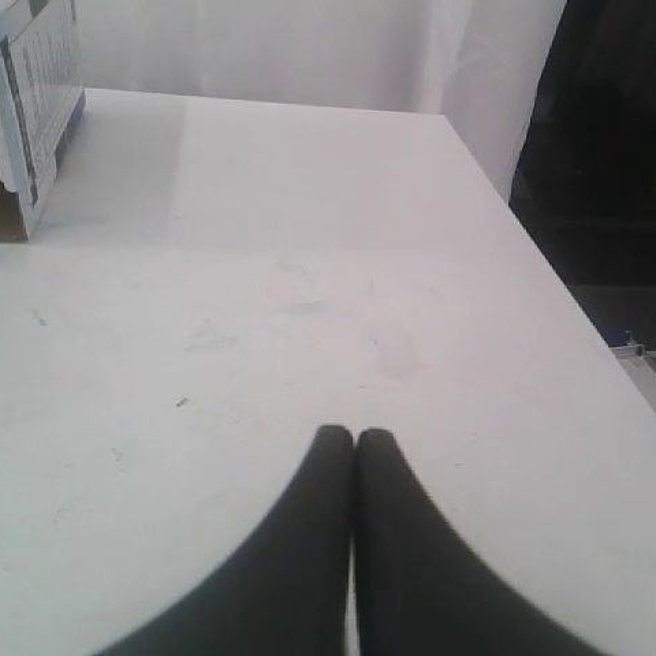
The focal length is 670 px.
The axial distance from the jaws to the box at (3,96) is 31.7 centimetres.
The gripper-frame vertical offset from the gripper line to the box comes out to 4.5 centimetres up.
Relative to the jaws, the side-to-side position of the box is 20.2 centimetres left.
